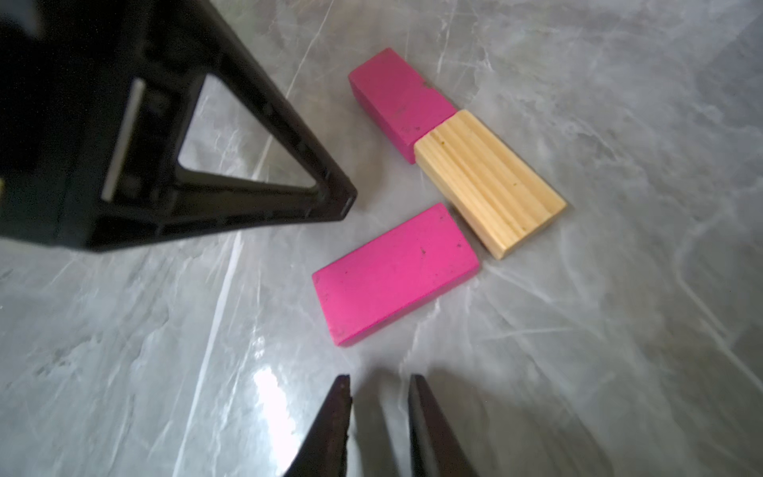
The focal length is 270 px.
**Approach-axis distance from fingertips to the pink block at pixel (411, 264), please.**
2.4 centimetres

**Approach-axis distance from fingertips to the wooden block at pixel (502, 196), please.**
3.8 centimetres

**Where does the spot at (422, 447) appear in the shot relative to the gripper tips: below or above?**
below

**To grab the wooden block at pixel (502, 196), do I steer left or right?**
right

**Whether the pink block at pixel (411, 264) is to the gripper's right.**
yes

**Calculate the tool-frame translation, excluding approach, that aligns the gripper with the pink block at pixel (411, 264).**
1.2 centimetres right; 3.4 centimetres up

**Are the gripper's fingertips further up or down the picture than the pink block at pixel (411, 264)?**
down

